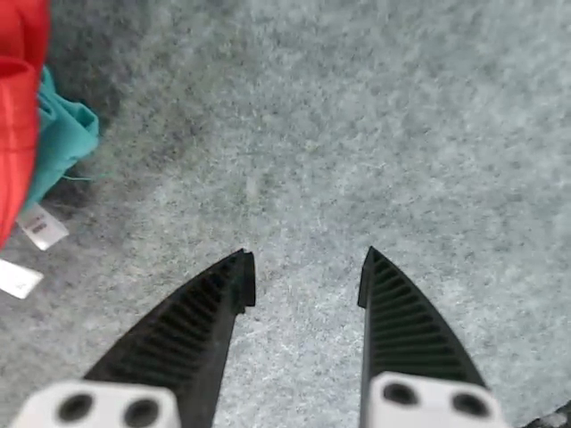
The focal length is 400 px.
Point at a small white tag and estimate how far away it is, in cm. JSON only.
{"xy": [42, 227], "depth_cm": 14.7}
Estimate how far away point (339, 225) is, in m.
0.159
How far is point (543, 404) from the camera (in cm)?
19.2
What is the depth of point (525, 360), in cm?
18.3
